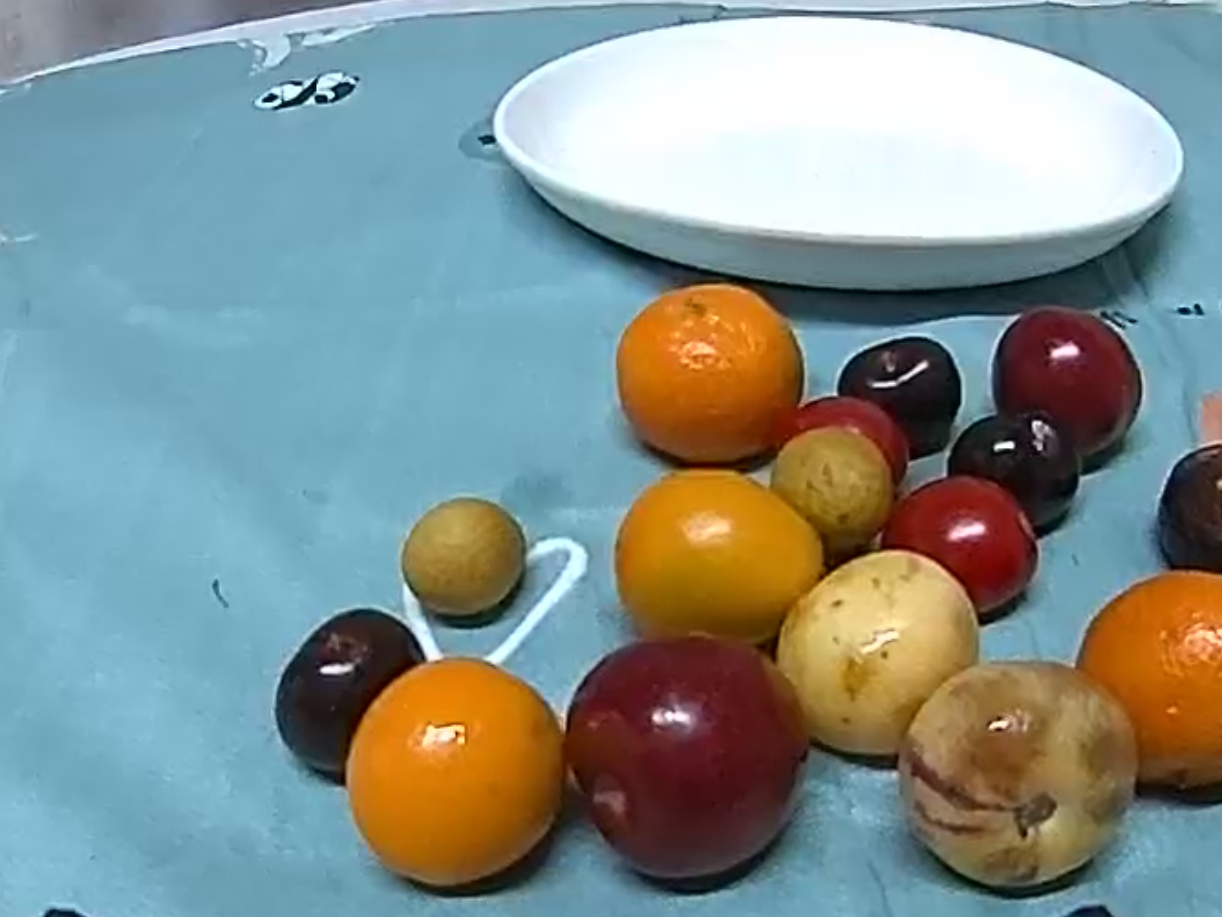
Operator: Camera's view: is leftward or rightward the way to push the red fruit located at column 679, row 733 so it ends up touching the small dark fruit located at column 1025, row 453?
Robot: rightward
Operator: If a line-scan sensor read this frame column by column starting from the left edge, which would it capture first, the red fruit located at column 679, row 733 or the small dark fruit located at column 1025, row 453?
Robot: the red fruit
